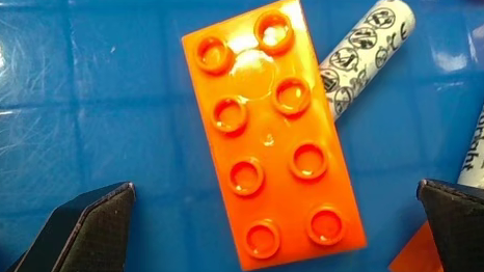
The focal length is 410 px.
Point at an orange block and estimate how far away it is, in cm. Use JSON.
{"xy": [273, 131], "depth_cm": 9.8}
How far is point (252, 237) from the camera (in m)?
0.100
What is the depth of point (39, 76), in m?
0.107
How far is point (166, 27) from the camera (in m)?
0.116
